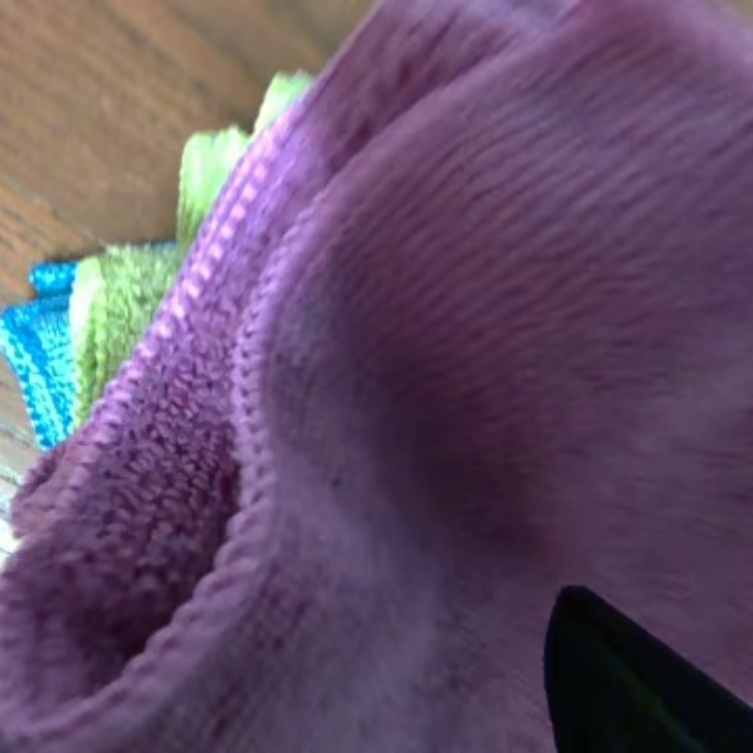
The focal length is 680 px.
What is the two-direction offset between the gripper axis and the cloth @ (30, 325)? Left by 6.6 centimeters; up by 1.7 centimeters.
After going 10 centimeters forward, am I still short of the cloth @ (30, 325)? No.
